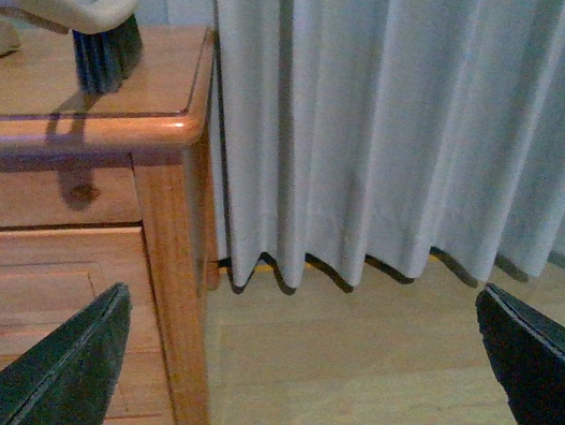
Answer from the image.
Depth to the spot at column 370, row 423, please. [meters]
I'd say 0.670 m.
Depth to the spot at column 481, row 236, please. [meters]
I'd say 0.875 m.
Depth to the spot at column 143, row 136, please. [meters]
I'd say 0.307 m.
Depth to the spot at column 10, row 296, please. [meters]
I'd say 0.387 m.
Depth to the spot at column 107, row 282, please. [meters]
I'd say 0.389 m.
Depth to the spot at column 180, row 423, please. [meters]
I'd say 0.530 m.
